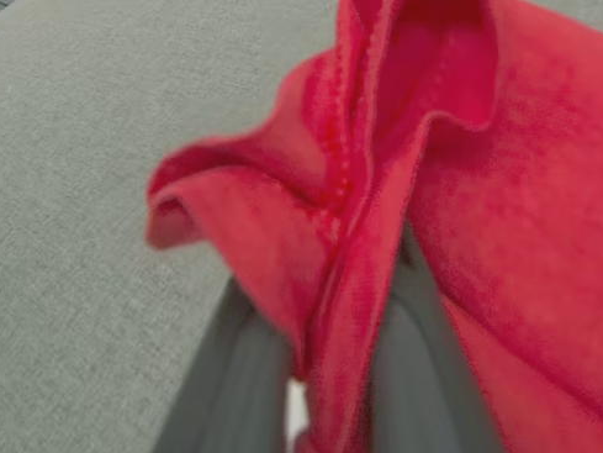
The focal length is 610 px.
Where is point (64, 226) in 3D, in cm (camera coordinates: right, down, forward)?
(-9.6, -0.1, 25.2)

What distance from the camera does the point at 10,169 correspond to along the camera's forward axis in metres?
0.295

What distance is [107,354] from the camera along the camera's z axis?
8.09 inches

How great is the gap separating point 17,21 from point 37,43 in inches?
2.49

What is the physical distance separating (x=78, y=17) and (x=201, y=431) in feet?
1.282

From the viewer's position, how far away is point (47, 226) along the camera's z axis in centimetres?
25.5

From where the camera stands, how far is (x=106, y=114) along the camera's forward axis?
0.965ft

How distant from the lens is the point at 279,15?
0.980ft

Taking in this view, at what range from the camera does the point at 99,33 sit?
364 millimetres

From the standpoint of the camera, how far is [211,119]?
261 mm

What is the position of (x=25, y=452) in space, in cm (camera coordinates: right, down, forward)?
(-8.5, 6.8, 19.8)

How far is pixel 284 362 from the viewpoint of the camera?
0.074 meters

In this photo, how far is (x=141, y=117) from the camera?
0.281 meters

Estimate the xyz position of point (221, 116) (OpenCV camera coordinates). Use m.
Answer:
(-0.035, -0.048, 0.259)
